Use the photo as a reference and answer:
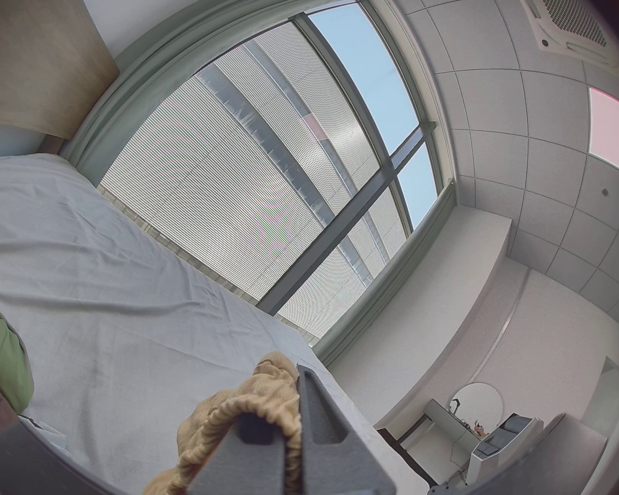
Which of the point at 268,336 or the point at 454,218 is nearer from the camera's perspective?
the point at 268,336

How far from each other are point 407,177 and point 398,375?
200.0cm

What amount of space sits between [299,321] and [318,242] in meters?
0.71

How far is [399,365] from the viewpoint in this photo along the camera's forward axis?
5.416ft

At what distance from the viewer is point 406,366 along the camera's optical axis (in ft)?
5.29

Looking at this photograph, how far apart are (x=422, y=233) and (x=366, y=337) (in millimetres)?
1310

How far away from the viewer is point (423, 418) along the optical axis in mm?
1567

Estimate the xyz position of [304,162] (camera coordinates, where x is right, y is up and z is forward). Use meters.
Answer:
(-0.026, 0.592, 1.330)

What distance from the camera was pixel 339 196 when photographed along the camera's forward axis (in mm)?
1608

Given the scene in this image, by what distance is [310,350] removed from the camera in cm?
135.9

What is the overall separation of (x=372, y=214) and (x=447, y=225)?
1406 millimetres

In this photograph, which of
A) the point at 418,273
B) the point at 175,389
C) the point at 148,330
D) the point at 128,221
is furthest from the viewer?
the point at 418,273

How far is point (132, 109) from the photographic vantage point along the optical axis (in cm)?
56.1

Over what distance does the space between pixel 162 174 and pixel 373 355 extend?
2.30 meters

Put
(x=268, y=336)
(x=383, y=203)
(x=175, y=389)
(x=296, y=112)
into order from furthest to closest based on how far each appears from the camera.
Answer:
(x=383, y=203)
(x=296, y=112)
(x=268, y=336)
(x=175, y=389)

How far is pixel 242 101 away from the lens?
968mm

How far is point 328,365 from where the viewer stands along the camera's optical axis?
1.88m

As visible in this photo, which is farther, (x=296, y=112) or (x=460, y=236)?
(x=460, y=236)

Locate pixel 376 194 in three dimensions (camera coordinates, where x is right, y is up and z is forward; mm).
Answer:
(564, 448, 1627)

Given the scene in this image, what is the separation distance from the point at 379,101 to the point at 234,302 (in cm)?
201.0

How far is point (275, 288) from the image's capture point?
1.49 m

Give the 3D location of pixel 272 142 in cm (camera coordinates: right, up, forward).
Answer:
(-22.1, 66.1, 115.5)

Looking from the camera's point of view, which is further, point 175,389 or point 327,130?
point 327,130
